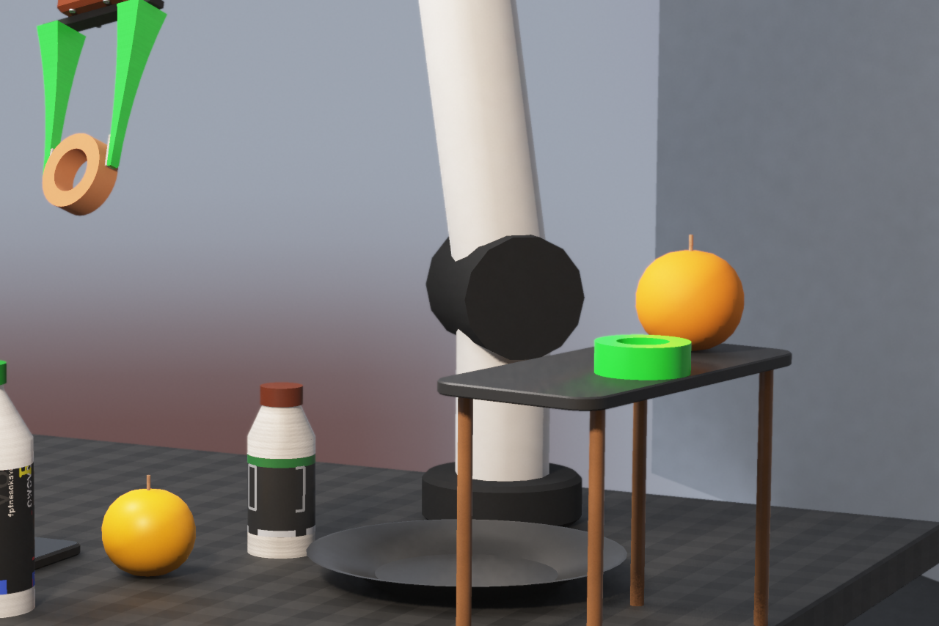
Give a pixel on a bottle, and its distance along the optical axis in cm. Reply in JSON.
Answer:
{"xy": [281, 475], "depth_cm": 200.4}

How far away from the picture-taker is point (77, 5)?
2068mm

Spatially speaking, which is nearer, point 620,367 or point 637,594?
point 620,367

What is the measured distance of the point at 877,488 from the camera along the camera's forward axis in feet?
20.263

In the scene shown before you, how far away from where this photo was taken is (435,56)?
2.086 meters

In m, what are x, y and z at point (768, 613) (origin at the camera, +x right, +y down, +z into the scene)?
(0.193, 0.194, 1.858)

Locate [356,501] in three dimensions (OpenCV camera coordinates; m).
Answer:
(-0.087, 0.145, 2.220)

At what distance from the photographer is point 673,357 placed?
1696 millimetres

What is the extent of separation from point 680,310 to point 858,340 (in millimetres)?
4497

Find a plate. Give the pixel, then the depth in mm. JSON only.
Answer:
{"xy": [432, 557], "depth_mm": 2000}

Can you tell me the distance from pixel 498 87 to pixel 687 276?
345 millimetres

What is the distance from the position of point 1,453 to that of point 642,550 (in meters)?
0.416

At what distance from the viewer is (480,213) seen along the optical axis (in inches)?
82.35

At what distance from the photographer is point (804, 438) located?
6.457m

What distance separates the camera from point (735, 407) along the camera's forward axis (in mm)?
6749

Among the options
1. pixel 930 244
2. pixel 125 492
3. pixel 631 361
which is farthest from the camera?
pixel 930 244

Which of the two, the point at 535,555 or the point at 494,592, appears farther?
the point at 535,555

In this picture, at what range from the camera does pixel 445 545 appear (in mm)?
2021

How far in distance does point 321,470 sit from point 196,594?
1.496ft
